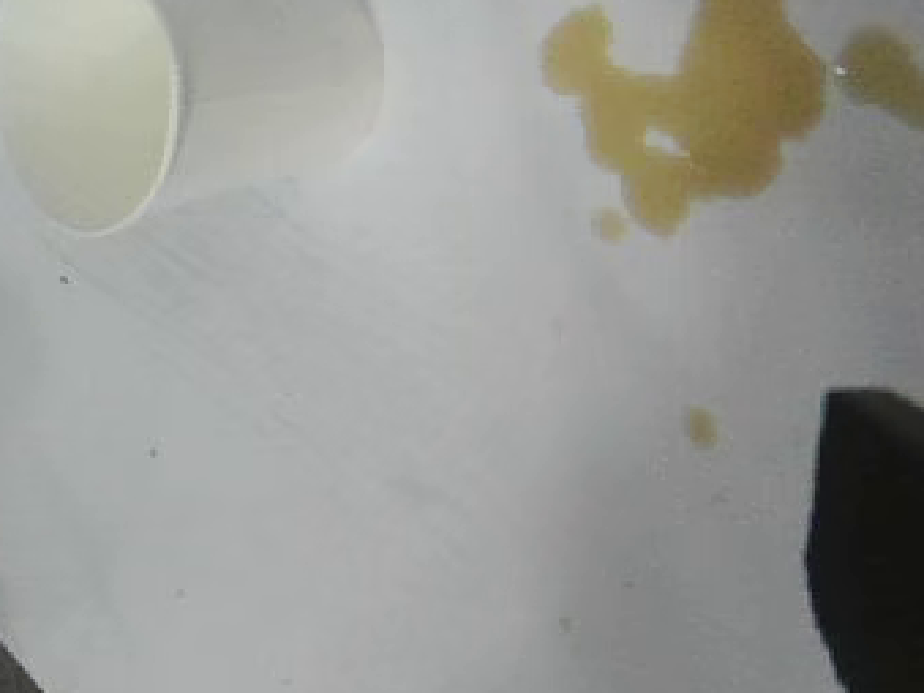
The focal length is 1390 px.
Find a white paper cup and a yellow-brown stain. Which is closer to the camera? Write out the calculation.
White paper cup: at (99, 121), depth ~ 35.1 cm
Yellow-brown stain: at (742, 94), depth ~ 29.0 cm
Compare the depths: 29.0 < 35.1
Closer to the camera: yellow-brown stain
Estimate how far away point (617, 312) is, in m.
0.315
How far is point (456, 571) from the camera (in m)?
0.354
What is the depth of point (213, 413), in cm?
41.9
